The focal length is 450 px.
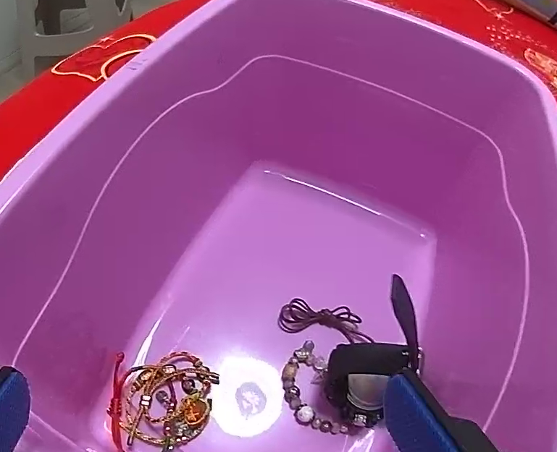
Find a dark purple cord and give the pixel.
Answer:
(316, 317)

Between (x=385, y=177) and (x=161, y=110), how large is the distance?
225 mm

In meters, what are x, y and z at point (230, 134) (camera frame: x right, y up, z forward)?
(-0.039, 0.077, 0.363)

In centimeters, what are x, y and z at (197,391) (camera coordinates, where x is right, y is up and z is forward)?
(-5.4, -11.6, 29.1)

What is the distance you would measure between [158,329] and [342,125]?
23.1 cm

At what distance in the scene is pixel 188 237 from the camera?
35.8cm

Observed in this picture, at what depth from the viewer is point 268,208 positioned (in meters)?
0.406

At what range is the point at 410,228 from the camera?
1.357ft

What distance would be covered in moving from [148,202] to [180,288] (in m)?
0.096

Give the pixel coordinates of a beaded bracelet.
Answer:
(304, 410)

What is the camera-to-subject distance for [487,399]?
0.195m

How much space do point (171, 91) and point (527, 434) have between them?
257 mm

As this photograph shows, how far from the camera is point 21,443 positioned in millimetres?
104

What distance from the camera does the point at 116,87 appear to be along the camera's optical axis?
0.207 meters

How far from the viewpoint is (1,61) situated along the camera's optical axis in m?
1.303

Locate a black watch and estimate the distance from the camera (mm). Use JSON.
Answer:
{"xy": [374, 379], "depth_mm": 275}

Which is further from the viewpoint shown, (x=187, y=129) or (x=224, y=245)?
(x=224, y=245)

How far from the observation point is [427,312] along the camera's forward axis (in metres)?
0.357

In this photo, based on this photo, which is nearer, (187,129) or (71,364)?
(71,364)

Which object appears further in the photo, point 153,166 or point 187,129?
point 187,129

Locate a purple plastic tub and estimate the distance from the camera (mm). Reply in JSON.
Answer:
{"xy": [548, 169], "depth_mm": 231}
